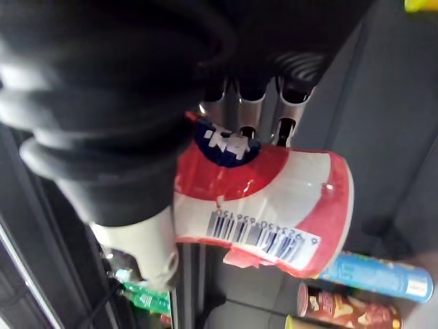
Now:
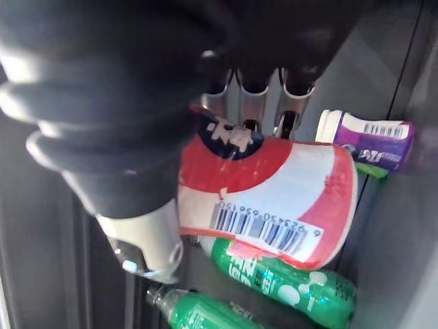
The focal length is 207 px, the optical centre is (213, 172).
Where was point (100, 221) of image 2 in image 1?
on the gripper
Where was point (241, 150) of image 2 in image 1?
moved
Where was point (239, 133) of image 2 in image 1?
moved
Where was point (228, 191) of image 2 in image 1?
moved
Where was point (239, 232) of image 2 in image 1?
moved
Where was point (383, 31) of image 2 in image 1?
out of view
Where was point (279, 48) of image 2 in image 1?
on the gripper
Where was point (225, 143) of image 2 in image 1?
moved
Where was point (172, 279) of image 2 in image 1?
on the gripper
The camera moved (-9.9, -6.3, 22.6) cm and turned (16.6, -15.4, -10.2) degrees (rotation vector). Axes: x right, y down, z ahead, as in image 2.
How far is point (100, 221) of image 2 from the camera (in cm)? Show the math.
Match in image 1: it moves with the camera, so can't triangulate
Depth ≈ 6.9 cm
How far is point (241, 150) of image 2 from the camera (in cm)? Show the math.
Match in image 1: it moved, so can't triangulate
Depth ≈ 9.2 cm
